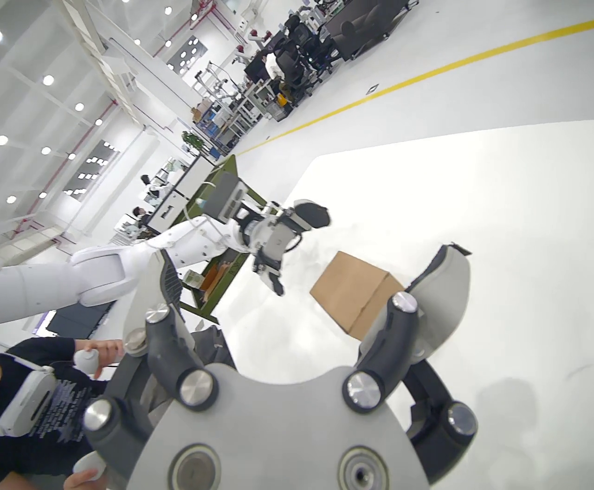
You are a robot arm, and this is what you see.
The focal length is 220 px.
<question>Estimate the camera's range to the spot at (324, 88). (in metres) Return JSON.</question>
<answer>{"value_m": 3.46}</answer>
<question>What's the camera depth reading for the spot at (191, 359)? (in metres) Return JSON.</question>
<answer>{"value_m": 0.07}</answer>
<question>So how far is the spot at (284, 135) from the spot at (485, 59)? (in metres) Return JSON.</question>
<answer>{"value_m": 2.70}</answer>
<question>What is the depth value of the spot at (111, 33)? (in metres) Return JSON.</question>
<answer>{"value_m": 3.65}</answer>
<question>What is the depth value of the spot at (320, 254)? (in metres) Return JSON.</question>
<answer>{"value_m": 0.47}</answer>
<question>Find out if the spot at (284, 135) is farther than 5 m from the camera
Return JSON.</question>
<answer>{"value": false}</answer>
